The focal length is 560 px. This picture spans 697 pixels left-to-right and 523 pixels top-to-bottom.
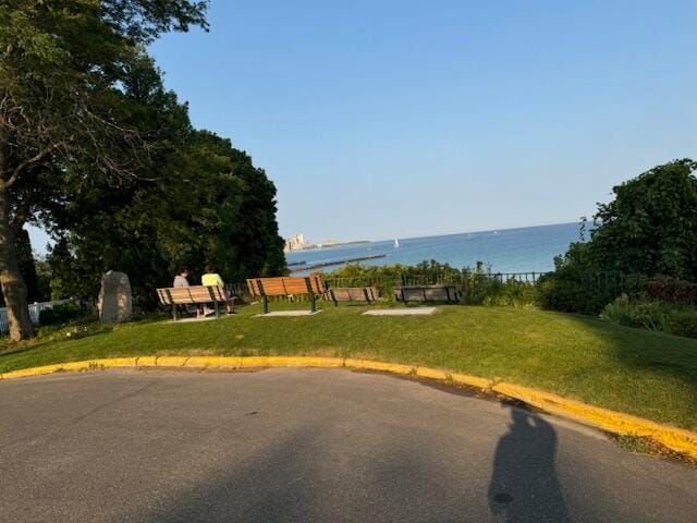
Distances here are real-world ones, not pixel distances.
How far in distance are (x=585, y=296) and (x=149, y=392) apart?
10.2m

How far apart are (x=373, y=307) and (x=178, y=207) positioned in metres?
8.60

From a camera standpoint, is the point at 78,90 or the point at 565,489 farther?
the point at 78,90

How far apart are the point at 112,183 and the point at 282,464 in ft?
45.8

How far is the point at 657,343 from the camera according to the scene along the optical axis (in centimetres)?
750

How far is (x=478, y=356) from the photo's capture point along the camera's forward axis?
741 centimetres

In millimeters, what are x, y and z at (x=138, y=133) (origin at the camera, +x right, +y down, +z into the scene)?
(-5337, -3258, 14312)

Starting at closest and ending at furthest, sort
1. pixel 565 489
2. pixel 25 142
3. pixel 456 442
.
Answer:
pixel 565 489
pixel 456 442
pixel 25 142

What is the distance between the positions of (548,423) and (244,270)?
26.3 metres

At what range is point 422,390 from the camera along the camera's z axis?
22.0 feet

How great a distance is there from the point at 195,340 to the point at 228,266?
16.4 metres

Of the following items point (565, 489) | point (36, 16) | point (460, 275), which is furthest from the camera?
point (460, 275)

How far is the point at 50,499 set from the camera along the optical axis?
4.24 meters

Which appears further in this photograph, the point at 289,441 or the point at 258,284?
the point at 258,284

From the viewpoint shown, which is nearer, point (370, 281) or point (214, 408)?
point (214, 408)

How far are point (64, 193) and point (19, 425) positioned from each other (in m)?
13.4

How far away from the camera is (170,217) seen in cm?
1938

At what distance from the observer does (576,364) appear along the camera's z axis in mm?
6668

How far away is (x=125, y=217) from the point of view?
19.2 meters

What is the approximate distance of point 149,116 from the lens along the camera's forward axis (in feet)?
51.1

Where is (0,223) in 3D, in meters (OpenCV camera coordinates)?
(-8.56, -0.92, 13.83)

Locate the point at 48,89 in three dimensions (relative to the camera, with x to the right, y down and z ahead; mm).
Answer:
(-6437, -3680, 12062)

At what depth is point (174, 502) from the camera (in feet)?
13.3
